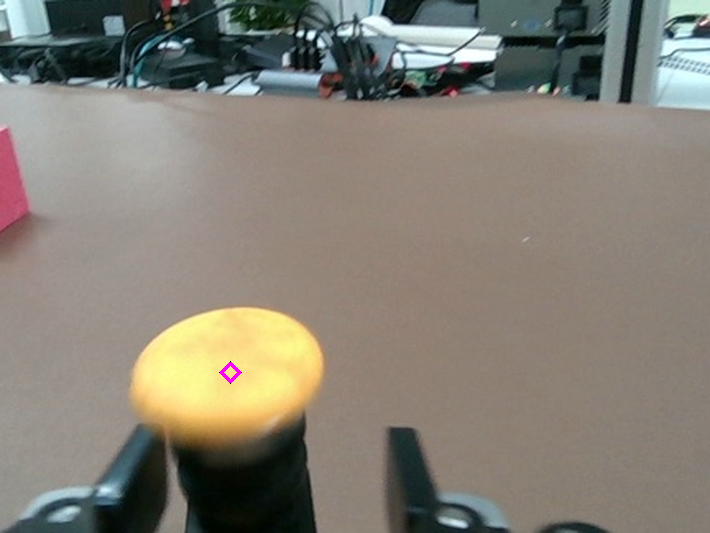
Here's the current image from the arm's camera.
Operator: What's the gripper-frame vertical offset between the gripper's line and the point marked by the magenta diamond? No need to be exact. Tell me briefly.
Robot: Moving 4 cm up aligns it.
